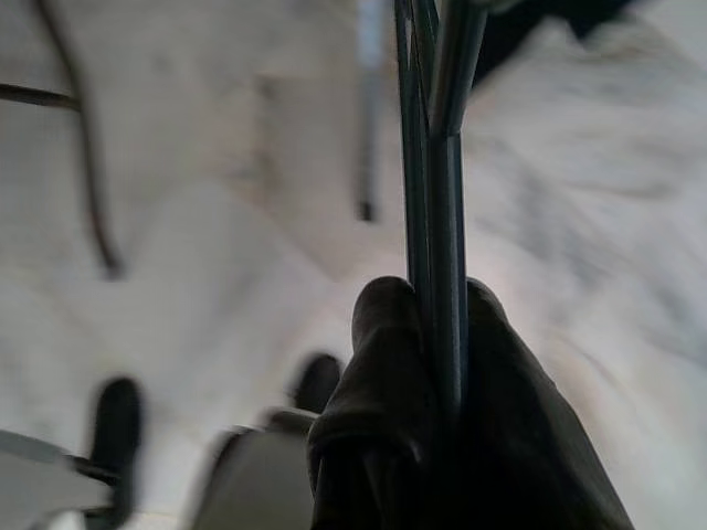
Q1. Point x=191, y=44 nearer to the lens than point x=139, y=488?
A1. nope

Q2. Does point x=277, y=24 or point x=458, y=19 sit farther from the camera? Reply in plain English.
A2. It would be point x=277, y=24.

Q3. How much further from the camera does point x=647, y=71 appear to be than point x=358, y=251 in m? Reply in plain English.
A3. By about 0.144 meters.

Q4. Please determine how far apart point x=277, y=24 and point x=139, y=488 are. Measure in m. Reply in plain English.
A4. Straight line: 0.736 meters.

Q5. what is distance between point x=191, y=44 and point x=458, y=19
Measure in m. Reply in plain English.
A5. Around 0.830 meters, point to point.

Q6. How far back from the lens is point x=538, y=330 in m? Reply in plain English.
A6. Estimated at 0.627 meters.

